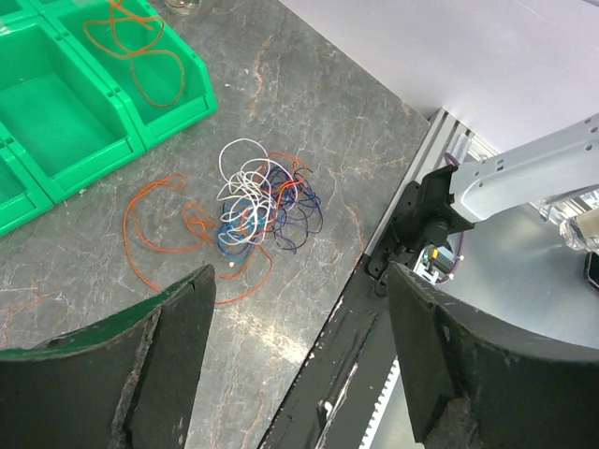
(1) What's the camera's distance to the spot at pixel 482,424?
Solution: 0.071 metres
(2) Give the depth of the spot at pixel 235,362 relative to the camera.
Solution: 0.447 metres
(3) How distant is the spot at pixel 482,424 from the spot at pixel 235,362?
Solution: 0.415 metres
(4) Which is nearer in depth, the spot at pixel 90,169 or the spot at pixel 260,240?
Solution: the spot at pixel 90,169
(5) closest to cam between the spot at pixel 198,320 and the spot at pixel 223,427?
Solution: the spot at pixel 198,320
